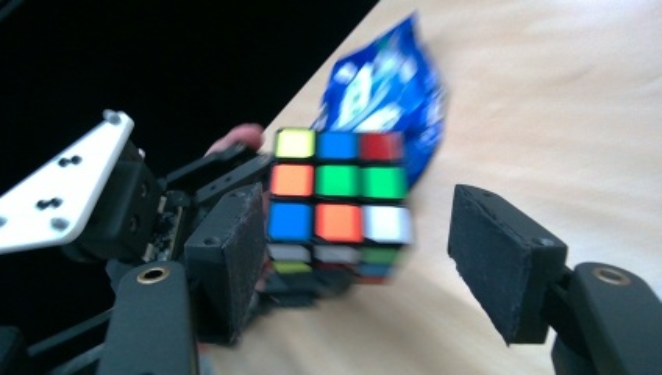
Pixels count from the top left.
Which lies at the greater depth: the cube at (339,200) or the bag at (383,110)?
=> bag
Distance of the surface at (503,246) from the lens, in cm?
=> 7.3
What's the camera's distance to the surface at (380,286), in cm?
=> 24.0
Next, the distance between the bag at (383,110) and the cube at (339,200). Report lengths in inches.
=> 7.3
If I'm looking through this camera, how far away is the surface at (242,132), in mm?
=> 207
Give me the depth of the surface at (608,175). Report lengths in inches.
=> 7.6
